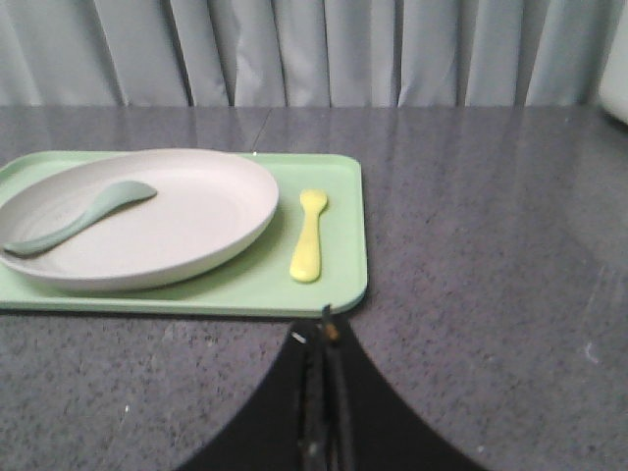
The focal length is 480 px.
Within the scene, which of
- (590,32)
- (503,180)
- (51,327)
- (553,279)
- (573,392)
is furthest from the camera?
(590,32)

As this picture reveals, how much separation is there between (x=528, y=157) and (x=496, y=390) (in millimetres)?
363

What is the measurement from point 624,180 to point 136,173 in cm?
49.3

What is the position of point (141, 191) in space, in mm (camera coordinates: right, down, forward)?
(-158, -30, 453)

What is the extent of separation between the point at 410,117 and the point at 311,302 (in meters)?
0.446

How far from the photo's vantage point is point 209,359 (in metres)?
0.288

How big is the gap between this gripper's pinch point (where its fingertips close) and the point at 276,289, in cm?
22.8

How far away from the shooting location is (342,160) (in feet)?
1.729

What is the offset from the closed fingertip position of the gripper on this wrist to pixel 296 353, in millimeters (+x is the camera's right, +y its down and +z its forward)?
(-6, -7, -22)

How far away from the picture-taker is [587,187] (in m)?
0.481

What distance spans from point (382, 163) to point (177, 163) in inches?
8.80

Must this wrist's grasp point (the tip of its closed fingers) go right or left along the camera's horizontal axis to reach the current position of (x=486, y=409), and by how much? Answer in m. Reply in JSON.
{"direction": "right", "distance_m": 0.088}

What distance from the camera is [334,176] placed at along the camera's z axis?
50.9 cm

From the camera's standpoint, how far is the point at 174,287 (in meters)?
0.344

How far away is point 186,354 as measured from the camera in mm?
292

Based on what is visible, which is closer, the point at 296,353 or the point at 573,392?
the point at 296,353

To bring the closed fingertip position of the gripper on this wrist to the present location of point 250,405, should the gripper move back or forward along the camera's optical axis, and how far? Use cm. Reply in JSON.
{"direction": "back", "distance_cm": 3.9}

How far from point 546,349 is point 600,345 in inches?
1.32

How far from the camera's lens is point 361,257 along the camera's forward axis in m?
0.364

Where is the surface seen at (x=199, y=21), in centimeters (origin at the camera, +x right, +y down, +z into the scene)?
(-16.1, -29.4, 70.5)

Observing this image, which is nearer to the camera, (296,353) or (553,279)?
(296,353)

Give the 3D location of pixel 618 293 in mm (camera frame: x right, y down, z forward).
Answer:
(211, 48, 335)

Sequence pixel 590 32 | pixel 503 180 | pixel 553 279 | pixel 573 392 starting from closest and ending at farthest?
pixel 573 392, pixel 553 279, pixel 503 180, pixel 590 32

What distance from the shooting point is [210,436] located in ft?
0.798

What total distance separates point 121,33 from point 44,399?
60.0 cm

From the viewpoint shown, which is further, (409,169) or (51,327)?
(409,169)

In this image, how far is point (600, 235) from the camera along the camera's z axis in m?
0.401
